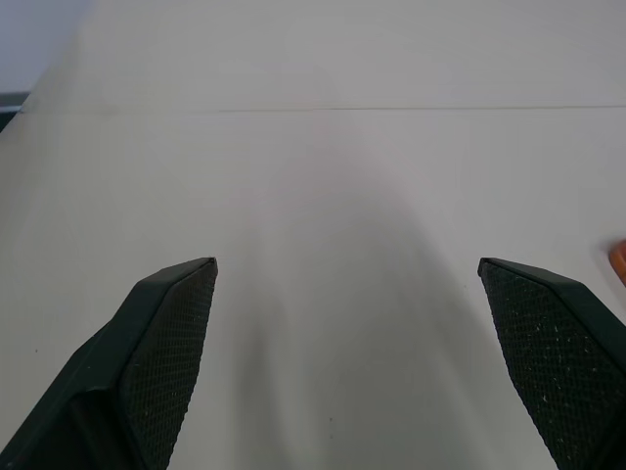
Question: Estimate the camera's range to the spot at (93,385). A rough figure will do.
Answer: I'd estimate 5 cm.

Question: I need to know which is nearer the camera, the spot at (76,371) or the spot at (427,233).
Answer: It looks like the spot at (76,371) is nearer.

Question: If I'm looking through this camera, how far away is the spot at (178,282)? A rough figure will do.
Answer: That's 8 cm.

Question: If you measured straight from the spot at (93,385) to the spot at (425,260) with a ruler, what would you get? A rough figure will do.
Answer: About 15 cm.

